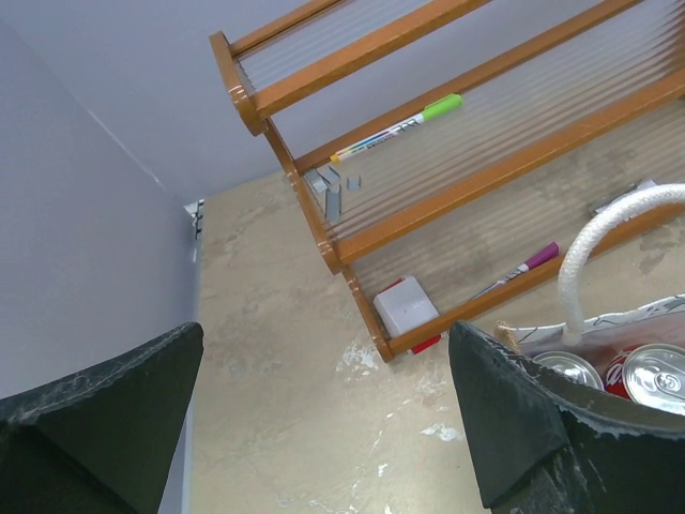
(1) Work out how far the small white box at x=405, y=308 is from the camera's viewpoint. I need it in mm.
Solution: 471 mm
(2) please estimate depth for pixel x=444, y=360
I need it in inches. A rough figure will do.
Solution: 18 in
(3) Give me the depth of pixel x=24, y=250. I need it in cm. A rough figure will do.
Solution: 39 cm
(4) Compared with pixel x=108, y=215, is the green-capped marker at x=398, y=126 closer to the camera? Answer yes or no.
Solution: Yes
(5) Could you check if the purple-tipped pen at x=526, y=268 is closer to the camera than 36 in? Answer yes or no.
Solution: Yes
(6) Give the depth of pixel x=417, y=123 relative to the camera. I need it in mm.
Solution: 410 mm
